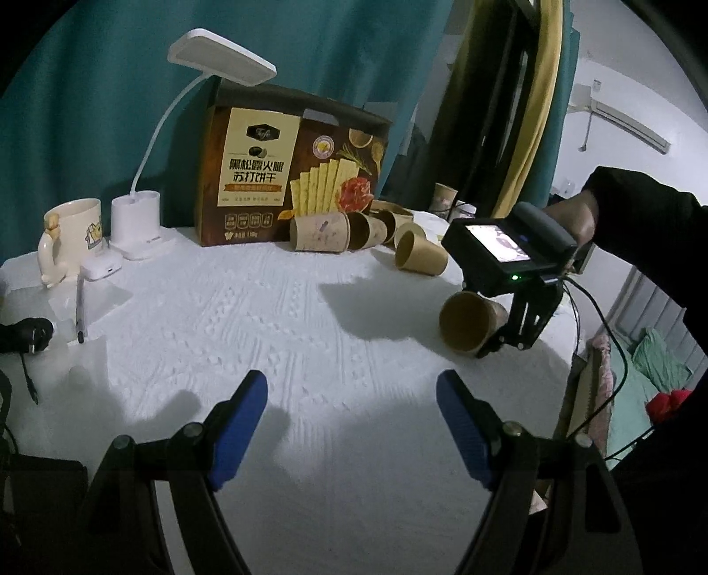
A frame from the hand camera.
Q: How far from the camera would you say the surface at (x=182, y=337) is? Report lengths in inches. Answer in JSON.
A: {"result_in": 8.4}
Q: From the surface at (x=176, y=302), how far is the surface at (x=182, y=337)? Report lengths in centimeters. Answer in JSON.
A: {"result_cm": 5.9}
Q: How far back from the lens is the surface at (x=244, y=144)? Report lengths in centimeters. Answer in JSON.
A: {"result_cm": 31.5}
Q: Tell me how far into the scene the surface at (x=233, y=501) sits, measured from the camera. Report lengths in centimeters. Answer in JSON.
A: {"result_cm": 11.9}
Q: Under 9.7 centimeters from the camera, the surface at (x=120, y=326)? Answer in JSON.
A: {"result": false}
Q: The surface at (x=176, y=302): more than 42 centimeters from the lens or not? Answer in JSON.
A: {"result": false}
